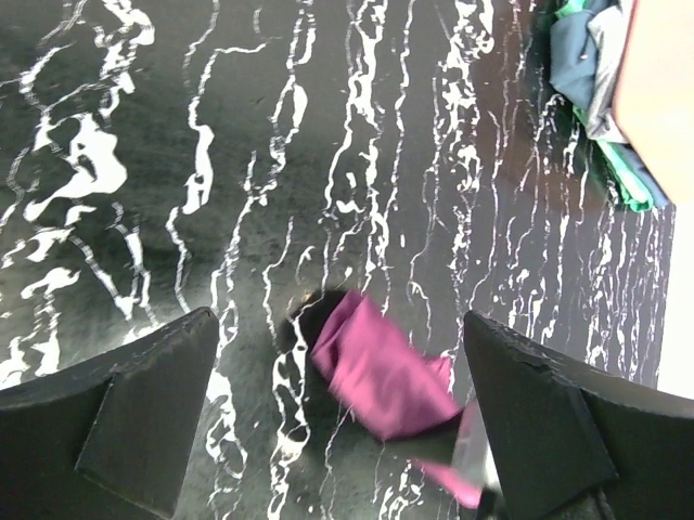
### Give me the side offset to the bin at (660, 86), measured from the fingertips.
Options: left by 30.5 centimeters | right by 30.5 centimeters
right by 30.5 centimeters

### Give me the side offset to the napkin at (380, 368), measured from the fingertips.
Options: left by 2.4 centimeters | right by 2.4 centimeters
right by 2.4 centimeters

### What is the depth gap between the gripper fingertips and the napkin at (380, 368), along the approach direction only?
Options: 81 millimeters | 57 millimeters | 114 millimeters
57 millimeters

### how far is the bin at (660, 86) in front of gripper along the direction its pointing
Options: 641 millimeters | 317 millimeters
317 millimeters

